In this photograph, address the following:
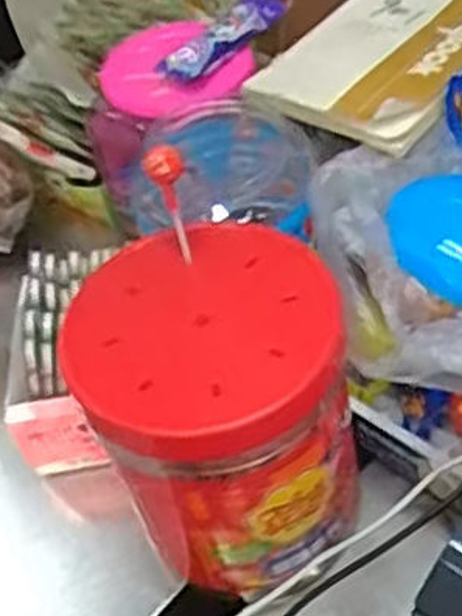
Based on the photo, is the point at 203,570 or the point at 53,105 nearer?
the point at 203,570

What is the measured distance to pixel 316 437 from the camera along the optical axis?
0.500 metres

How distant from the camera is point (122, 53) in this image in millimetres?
758

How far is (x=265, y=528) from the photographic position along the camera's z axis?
533 mm

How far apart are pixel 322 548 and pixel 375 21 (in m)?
0.396

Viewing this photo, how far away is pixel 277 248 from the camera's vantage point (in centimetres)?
52.7

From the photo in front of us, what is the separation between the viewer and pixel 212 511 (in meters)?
0.512

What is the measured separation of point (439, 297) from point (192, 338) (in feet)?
0.515

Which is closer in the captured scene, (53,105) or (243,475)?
(243,475)

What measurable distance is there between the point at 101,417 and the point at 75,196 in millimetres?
403

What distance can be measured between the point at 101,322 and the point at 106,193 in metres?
0.343

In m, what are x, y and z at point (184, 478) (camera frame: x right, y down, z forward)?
(-0.023, 0.088, 0.488)

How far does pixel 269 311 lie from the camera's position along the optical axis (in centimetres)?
50.2

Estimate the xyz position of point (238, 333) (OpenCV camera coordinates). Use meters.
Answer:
(0.005, 0.014, 0.503)

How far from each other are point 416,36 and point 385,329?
258mm

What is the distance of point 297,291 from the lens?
1.660 feet

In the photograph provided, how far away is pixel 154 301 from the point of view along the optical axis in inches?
20.65

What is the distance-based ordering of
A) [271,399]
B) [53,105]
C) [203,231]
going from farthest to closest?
[53,105], [203,231], [271,399]

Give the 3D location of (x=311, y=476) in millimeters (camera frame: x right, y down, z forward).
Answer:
(46, 95, 524)

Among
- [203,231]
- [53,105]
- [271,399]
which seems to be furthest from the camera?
[53,105]

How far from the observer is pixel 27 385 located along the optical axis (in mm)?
653

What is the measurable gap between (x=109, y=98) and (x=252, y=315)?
1.134 feet
